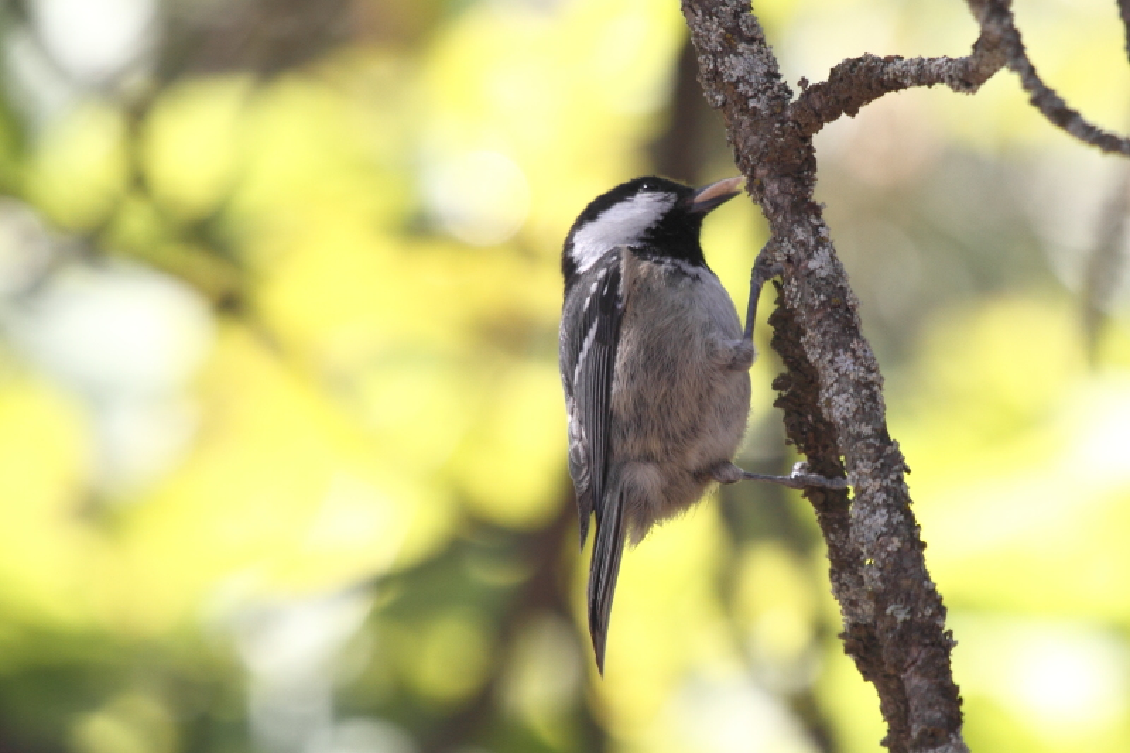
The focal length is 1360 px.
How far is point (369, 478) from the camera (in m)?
0.309
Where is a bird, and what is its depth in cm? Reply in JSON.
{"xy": [649, 368], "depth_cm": 25.4}
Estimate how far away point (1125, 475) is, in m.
0.275
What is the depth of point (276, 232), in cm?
31.3
